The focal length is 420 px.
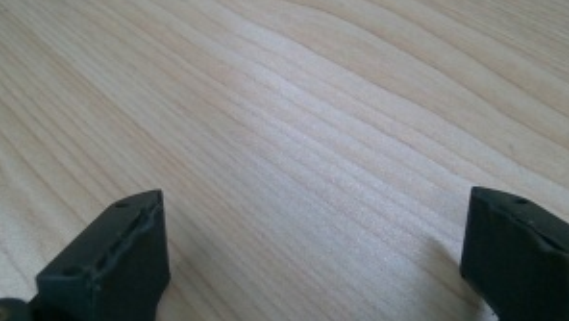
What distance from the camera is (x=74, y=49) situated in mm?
140

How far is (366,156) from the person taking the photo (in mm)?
121

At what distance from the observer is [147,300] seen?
0.08 metres

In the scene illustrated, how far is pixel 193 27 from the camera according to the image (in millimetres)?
146

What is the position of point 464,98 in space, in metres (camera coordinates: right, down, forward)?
(0.056, -0.019, 0.132)

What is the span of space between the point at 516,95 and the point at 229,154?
92 mm

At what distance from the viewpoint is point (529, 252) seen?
0.07 metres

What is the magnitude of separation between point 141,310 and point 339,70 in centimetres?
9.6

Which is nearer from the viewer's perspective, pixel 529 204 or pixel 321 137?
pixel 529 204

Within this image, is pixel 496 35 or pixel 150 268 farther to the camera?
pixel 496 35

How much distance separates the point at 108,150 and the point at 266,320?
0.216ft

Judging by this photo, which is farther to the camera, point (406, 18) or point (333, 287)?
point (406, 18)

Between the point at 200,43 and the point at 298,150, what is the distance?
53 mm

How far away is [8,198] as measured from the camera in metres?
0.11

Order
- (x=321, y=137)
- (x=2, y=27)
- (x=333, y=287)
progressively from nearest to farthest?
1. (x=333, y=287)
2. (x=321, y=137)
3. (x=2, y=27)

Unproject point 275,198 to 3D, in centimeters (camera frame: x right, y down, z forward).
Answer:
(-0.2, 1.1, 11.3)

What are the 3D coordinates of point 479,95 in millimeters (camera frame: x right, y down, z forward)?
(61, -20, 133)

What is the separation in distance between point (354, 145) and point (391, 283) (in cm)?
4.1

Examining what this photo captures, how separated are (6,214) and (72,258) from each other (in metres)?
0.06

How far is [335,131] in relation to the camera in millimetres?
125

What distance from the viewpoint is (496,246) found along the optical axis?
0.08 meters

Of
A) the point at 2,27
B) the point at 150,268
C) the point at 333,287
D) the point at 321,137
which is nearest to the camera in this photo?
the point at 150,268

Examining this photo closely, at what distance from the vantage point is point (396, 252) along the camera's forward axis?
0.11m
